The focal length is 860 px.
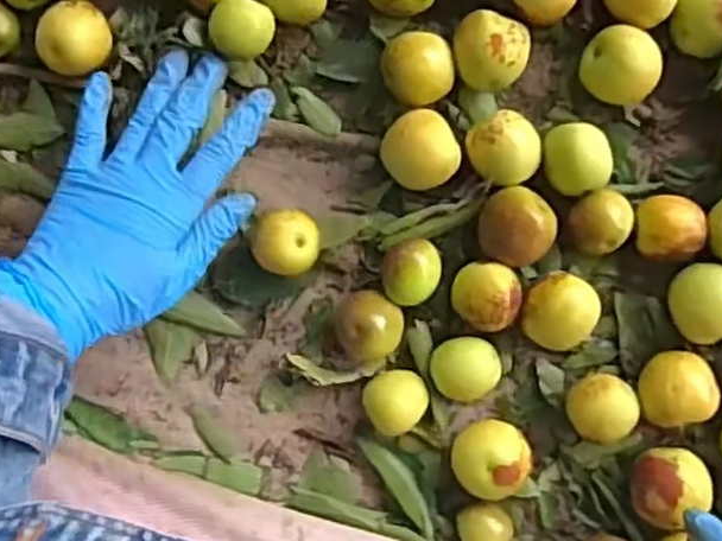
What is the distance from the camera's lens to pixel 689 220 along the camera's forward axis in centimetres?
43.8

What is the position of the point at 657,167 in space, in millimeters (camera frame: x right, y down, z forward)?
(160, -56, 469)

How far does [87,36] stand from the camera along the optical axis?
0.448 meters

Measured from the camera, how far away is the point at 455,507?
475mm

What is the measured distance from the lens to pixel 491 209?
1.476ft

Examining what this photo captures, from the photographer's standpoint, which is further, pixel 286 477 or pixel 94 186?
pixel 286 477

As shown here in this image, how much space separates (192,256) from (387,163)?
0.371 feet

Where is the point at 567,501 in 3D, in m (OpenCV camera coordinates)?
(0.113, 0.127, 0.476)

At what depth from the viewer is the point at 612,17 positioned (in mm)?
442

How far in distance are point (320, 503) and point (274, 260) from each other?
0.134 meters

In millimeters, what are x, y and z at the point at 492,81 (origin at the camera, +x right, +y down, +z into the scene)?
(67, -97, 442)

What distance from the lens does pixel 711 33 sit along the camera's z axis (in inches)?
17.09

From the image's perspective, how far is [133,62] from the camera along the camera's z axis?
1.511ft

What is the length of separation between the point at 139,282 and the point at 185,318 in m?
0.071

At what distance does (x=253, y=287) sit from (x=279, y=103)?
10.3 centimetres

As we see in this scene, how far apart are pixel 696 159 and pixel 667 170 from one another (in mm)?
15

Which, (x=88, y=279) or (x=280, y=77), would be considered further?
(x=280, y=77)

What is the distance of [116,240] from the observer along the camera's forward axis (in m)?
0.413

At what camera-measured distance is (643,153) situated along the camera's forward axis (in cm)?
46.9

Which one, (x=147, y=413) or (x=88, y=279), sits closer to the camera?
(x=88, y=279)

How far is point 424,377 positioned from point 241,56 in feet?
0.642
